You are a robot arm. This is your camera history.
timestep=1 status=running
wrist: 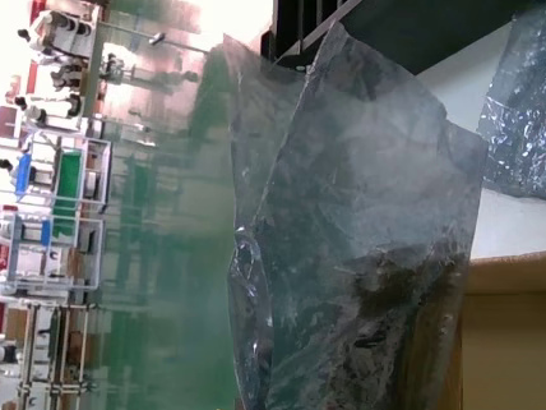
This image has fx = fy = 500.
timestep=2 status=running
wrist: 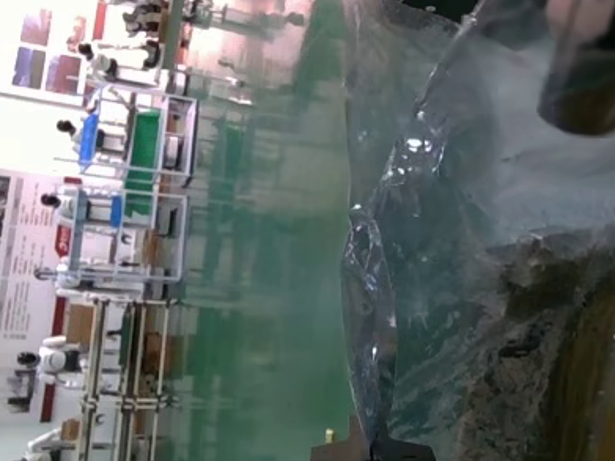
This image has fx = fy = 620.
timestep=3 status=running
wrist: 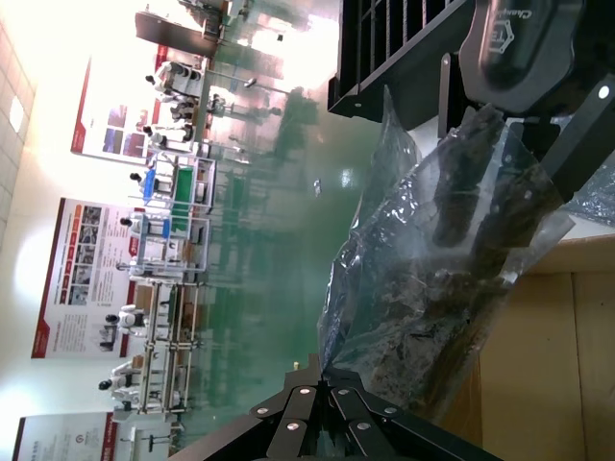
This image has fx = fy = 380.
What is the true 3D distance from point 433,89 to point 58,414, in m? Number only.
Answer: 7.58
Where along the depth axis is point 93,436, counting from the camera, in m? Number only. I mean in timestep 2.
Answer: 6.11
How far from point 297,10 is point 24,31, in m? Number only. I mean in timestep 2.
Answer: 4.06
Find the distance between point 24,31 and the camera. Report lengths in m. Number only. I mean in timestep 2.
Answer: 6.76
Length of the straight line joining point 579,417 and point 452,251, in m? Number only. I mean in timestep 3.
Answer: 0.37
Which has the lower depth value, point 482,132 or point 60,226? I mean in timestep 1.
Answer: point 482,132
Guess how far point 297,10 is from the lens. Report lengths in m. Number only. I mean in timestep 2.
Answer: 4.11
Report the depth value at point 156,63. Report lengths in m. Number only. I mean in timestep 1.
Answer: 5.13
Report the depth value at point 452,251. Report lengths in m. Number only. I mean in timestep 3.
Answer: 0.14
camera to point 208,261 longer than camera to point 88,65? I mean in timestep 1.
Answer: No
